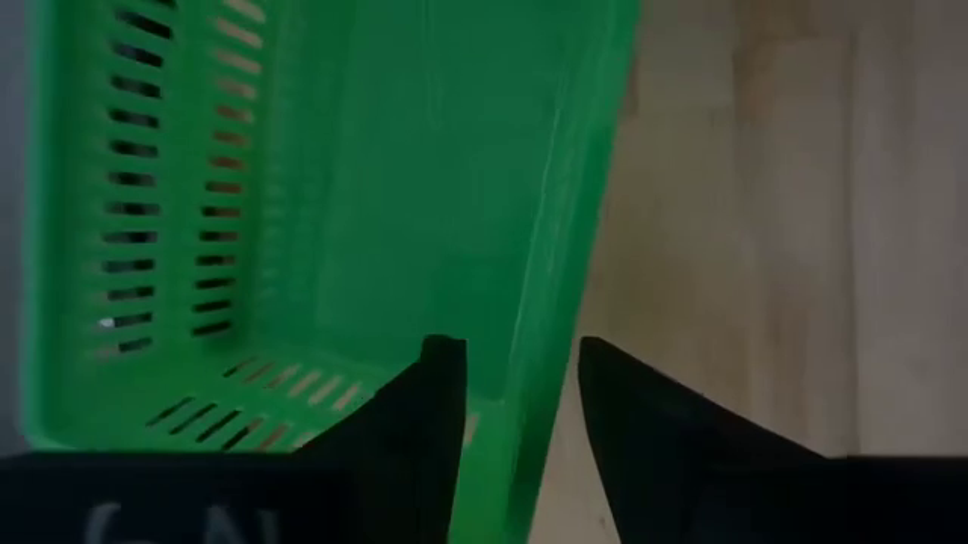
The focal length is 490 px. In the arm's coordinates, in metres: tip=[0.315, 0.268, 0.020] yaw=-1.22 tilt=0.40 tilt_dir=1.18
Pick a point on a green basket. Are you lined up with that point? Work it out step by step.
Green basket: at (321, 163)
Going straight down, the gripper lands at: (557, 334)
Gap right in the image ≈ -0.073 m
Gap up in the image ≈ 0.051 m
Image right, in the arm's axes = (cos(yaw), sin(yaw)) = (cos(-1.22), sin(-1.22)) = (0.344, -0.939)
Image up, in the arm's axes = (-sin(yaw), cos(yaw)) = (0.939, 0.344)
Move = gap right · image right + gap up · image up = -0.073 · (0.344, -0.939) + 0.051 · (0.939, 0.344) = (0.023, 0.086) m
Goal = tip + move = (0.315, 0.268) + (0.023, 0.086) = (0.338, 0.354) m
Length of the move = √(0.023² + 0.086²) = 0.089 m
Lined up (within 0.02 m)? 0.089 ≥ 0.02, so no
